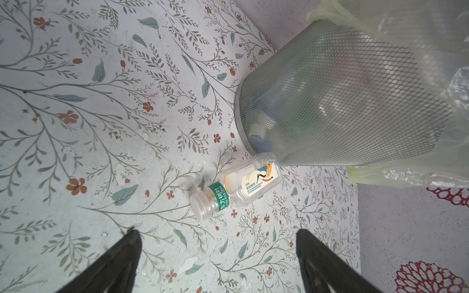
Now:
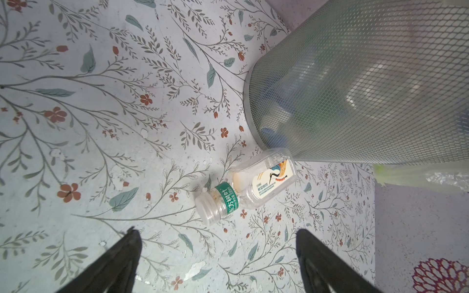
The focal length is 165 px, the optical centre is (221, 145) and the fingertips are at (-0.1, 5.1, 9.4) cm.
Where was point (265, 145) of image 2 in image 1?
[254, 151]
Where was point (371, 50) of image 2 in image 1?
[336, 71]
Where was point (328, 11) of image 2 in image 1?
[303, 38]
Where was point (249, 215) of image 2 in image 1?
[240, 215]
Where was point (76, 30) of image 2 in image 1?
[90, 46]
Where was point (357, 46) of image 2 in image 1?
[325, 68]
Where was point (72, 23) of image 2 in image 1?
[87, 40]
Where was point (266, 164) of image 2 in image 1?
[254, 166]
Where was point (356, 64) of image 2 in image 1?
[325, 82]
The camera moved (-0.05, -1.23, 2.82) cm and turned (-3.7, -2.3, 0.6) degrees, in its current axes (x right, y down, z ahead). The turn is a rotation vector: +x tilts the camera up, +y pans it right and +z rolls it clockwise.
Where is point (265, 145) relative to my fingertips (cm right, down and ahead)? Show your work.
Match in image 1: (254, 151)
Lens distortion: small
With the camera's turn undone = (254, 151) rotated by (3.7, 2.3, -0.6) degrees = (261, 140)
Disparity in y = 140 - 145 = -5 px, too small to triangulate
Depth by eye ≈ 30.8 cm
Right of the camera = (x - centre x) · depth / focal length = (265 - 221) · 30.8 / 165 = 8.2 cm
Down from the camera = (y - centre y) · depth / focal length = (145 - 145) · 30.8 / 165 = 0.0 cm
From the fingertips = (right, down, depth) - fingertips = (8.2, 0.0, 30.8) - (-0.1, 5.1, 9.4) = (8.3, -5.1, 21.4) cm
Between the fingers? no
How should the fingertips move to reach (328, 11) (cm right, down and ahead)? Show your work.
Match in image 1: (303, 38)
Lens distortion: small
With the camera's turn undone = (303, 38) rotated by (3.7, 2.3, -0.6) degrees = (314, 19)
Disparity in x = 314 - 328 = -14 px
Pixels from centre = 314 - 221 = 93 px
Depth = (focal length · move right - pixels from centre · move ahead) / disparity = (165 · (-0.05) - 93 · 2.82) / (-14) = (-8.25 - 262.26) / (-14) = -270.51 / (-14) = 19.3 cm
Right of the camera ≈ 12.7 cm
Down from the camera ≈ -14.8 cm
From the fingertips = (right, down, depth) - fingertips = (12.7, -14.8, 19.3) - (-0.1, 5.1, 9.4) = (12.8, -19.9, 9.9) cm
Between the fingers? no
